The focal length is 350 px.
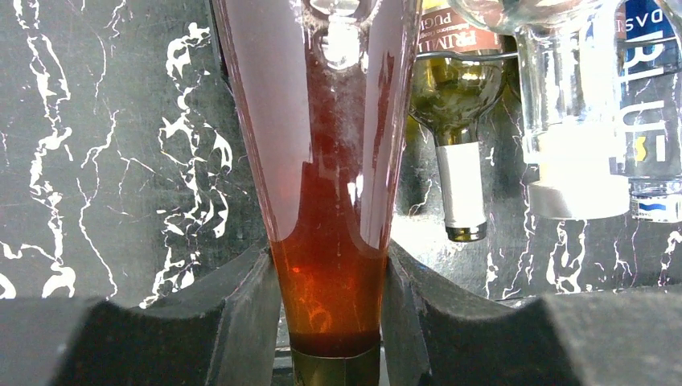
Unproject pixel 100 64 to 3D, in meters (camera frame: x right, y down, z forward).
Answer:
(-0.166, -0.093, 0.243)

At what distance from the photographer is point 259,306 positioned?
9.7 centimetres

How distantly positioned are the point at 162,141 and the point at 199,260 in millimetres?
94

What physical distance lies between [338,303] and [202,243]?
0.606 ft

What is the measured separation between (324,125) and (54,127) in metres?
0.248

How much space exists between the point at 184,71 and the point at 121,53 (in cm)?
4.4

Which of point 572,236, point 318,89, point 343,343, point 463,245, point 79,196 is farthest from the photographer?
point 572,236

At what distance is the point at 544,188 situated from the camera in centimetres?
13.4

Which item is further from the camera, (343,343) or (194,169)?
(194,169)

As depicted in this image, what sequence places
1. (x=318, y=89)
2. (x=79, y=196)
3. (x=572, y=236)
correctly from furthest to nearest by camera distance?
(x=572, y=236), (x=79, y=196), (x=318, y=89)

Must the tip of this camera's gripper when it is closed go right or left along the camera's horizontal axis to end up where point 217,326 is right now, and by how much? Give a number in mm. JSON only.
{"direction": "left", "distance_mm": 19}

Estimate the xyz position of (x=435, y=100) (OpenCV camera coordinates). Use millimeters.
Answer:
(67, -64, 229)

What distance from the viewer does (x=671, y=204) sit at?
0.265 meters

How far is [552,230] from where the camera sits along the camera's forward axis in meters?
0.324

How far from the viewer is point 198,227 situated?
266mm

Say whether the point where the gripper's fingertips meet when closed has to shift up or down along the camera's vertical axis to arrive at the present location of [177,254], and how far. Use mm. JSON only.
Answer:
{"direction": "down", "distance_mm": 27}

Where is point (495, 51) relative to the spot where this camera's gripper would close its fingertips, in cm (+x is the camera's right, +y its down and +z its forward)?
(9.9, -10.5, 5.9)

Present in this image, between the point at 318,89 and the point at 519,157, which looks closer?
the point at 318,89

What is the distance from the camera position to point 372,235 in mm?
112

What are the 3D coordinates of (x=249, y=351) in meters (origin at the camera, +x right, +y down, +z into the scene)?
(-0.021, 0.039, 0.087)

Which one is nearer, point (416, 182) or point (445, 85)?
point (445, 85)

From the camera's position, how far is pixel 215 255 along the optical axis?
0.886ft

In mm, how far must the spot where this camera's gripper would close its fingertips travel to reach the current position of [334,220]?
46

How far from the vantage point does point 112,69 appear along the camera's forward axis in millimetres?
245

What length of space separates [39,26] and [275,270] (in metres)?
0.257

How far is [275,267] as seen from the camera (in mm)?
119

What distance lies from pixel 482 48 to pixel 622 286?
30.2cm
